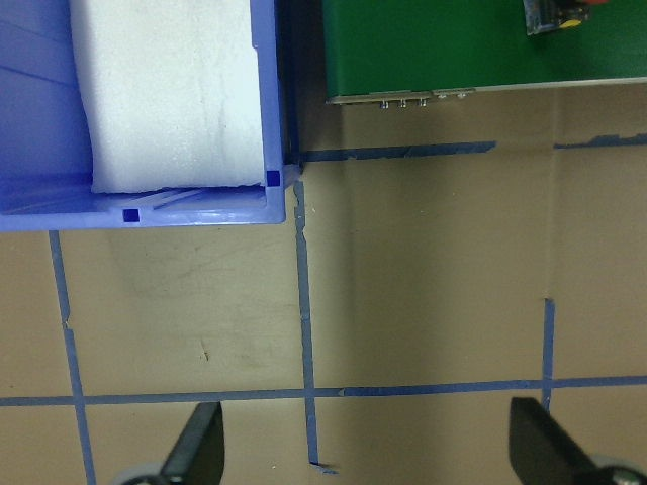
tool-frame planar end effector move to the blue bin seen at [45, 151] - left by 22.9 cm, up by 10.6 cm
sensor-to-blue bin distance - 35.9 cm
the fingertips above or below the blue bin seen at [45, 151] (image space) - below
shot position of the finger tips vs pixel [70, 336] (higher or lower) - lower
